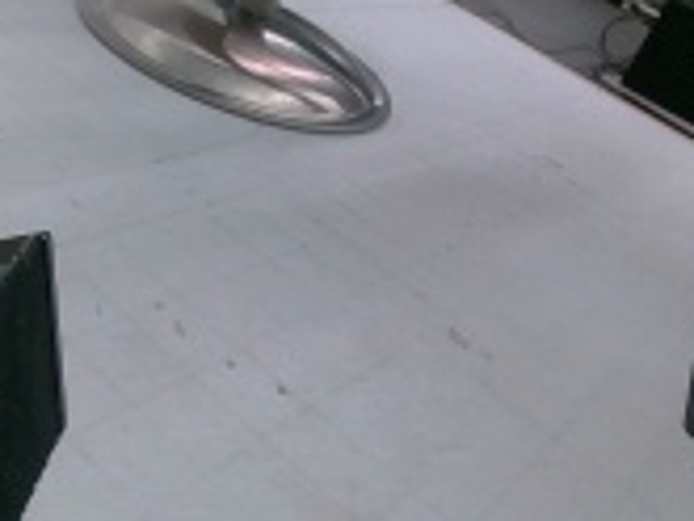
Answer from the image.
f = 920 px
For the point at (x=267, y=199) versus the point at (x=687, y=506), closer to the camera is the point at (x=687, y=506).
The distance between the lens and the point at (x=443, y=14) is 63.6 cm.
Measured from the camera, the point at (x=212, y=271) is 26.0 cm away.
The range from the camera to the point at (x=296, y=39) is 41.9 cm.
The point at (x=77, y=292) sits 22.9 cm from the camera.
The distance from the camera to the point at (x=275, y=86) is 37.9 cm.
